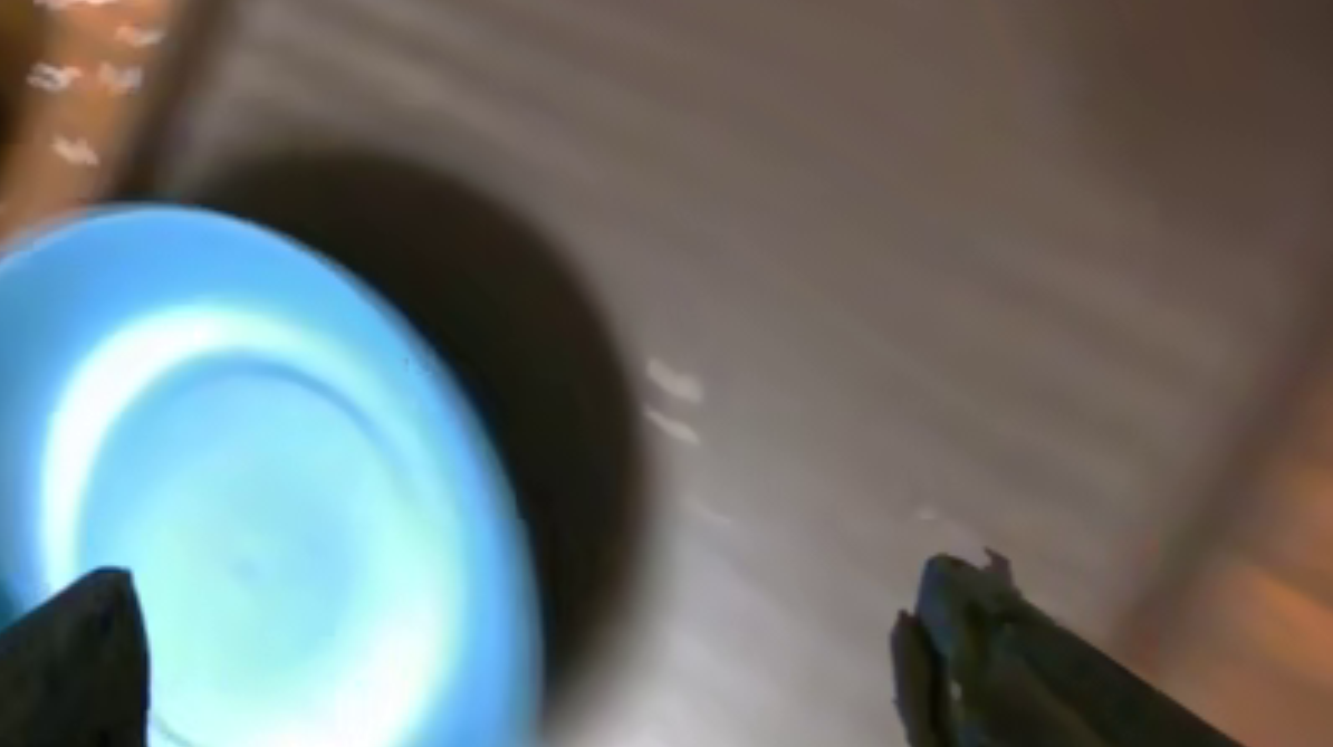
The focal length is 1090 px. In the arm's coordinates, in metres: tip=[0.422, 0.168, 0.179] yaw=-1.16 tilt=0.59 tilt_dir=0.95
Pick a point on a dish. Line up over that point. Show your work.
Dish: pixel (199, 551)
Spot straight below the gripper: (757, 451)
Gap right in the image ≈ -0.164 m
Gap up in the image ≈ -0.036 m
Image right, in the arm's axes = (cos(yaw), sin(yaw)) = (cos(-1.16), sin(-1.16)) = (0.399, -0.917)
Image up, in the arm's axes = (-sin(yaw), cos(yaw)) = (0.917, 0.399)
Move = gap right × image right + gap up × image up = -0.164 × (0.399, -0.917) + (-0.036) × (0.917, 0.399) = (-0.098, 0.136) m
New position = tip + move = (0.422, 0.168) + (-0.098, 0.136) = (0.324, 0.304) m
Distance to move = √((-0.098)² + 0.136²) = 0.168 m
Lined up before the move (within 0.02 m)? 0.168 ≥ 0.02, so no
